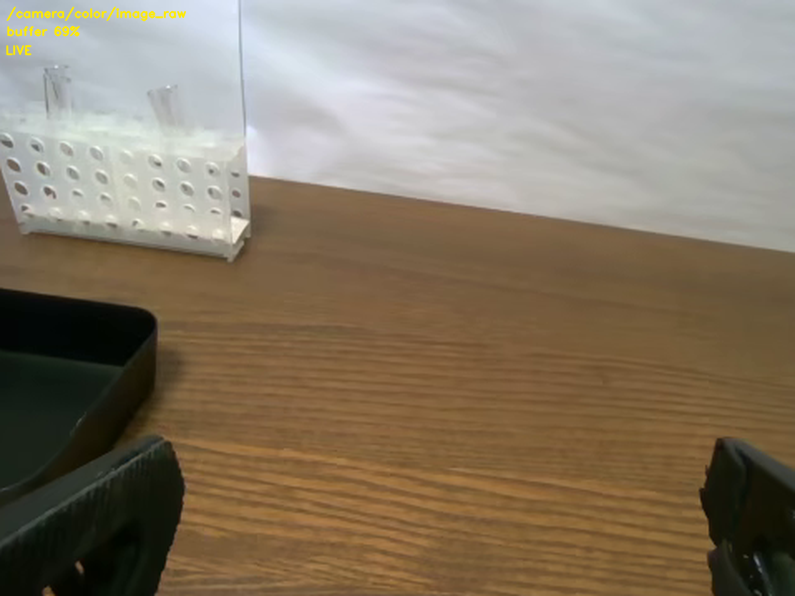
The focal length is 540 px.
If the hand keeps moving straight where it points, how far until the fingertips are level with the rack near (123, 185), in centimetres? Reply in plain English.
Something like 32.2cm.

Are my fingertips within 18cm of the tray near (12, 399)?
No

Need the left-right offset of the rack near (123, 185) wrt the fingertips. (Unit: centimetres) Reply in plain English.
From here, 27.4cm left.

